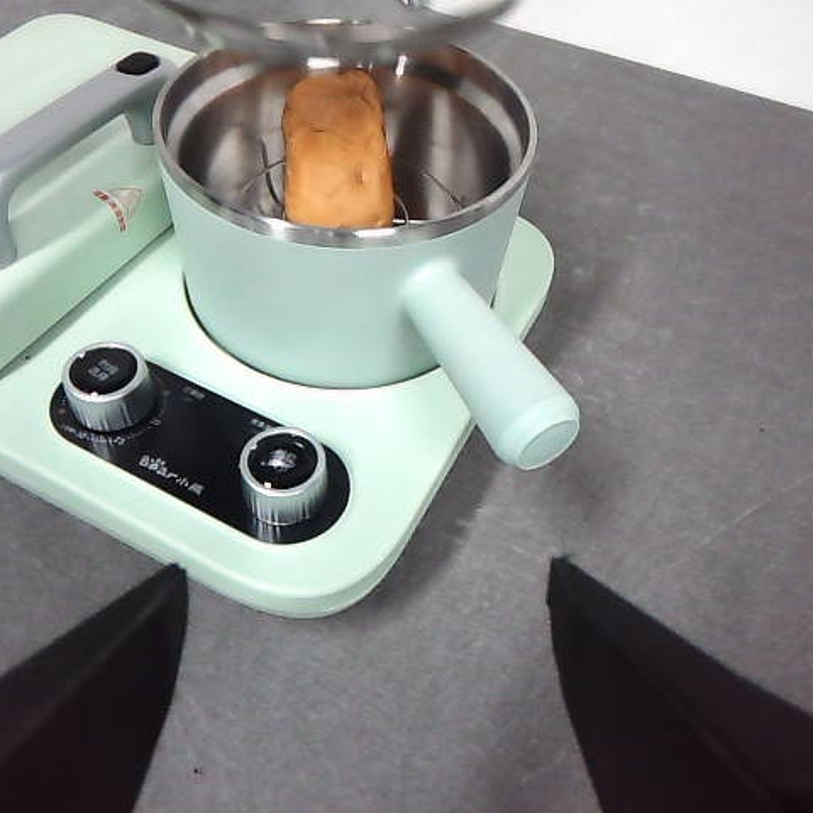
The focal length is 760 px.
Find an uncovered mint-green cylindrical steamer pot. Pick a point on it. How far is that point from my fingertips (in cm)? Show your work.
Where the fingertips would meet: pixel (370, 587), depth ≈ 12.3 cm
Uncovered mint-green cylindrical steamer pot: pixel (314, 305), depth ≈ 29.9 cm
Ahead = object depth − fingertip depth = 29.9 − 12.3 = 17.6 cm
Right of the fingertips ≈ -2.1 cm
Down from the fingertips ≈ -6.8 cm
Straight-line distance = √(ahead² + right² + down²) = √(17.6² + (-2.1)² + (-6.8)²) = 19.0 cm
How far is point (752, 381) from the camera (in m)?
0.427
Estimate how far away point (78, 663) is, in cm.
8.9
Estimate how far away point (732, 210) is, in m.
0.526
